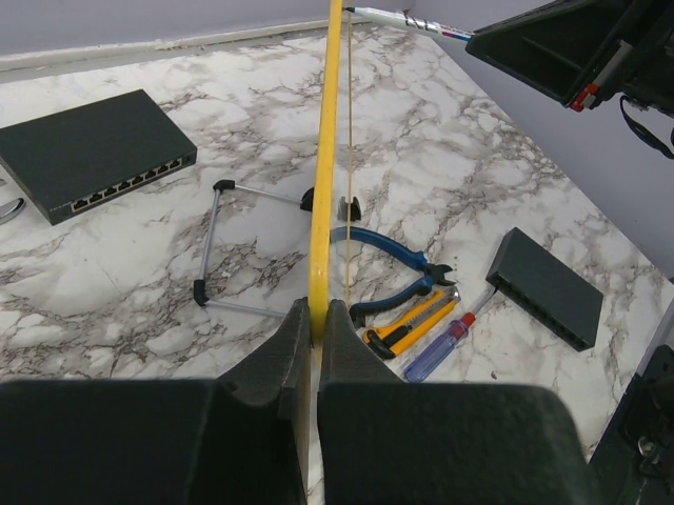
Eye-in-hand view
**Question:** Relative to the screwdriver seen at x=434, y=355, how far left/right, up/down and forward/back is the yellow utility knife seen at x=392, y=339, using the camera's directions? (Unit: cm) No need to be exact. Count left and up and forward as positive. Format: JSON
**Answer:** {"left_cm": 5, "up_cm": 2, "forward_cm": -2}

**Question:** In the picture, does the marker seen at x=398, y=20 sit to the left or to the right of the jaws of the gripper? Format: JSON
**Answer:** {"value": "right"}

**Question:** To be placed on the marker seen at x=398, y=20, does the screwdriver seen at x=434, y=355 have to go down or up in the frame? Format: JSON
**Answer:** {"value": "up"}

